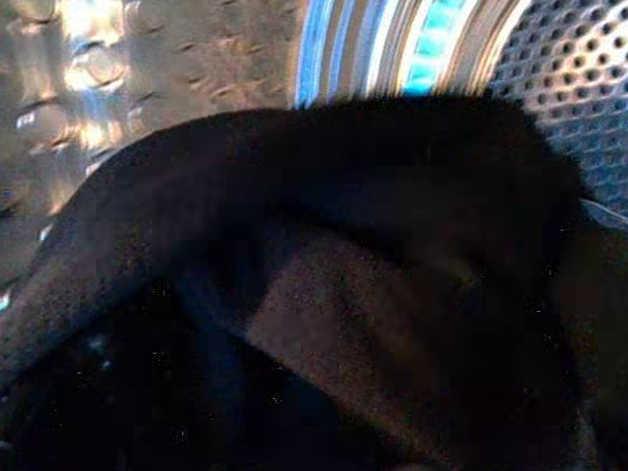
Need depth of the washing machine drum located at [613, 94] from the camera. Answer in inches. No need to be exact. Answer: Approximately 14 in.
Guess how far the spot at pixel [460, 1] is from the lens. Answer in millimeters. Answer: Approximately 347 mm.
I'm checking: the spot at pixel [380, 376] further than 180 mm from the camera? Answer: No.
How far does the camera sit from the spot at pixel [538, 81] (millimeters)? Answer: Approximately 363 mm.
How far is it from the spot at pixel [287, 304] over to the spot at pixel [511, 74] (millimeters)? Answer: Approximately 352 mm.
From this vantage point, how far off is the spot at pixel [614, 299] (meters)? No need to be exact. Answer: Approximately 0.08 m.
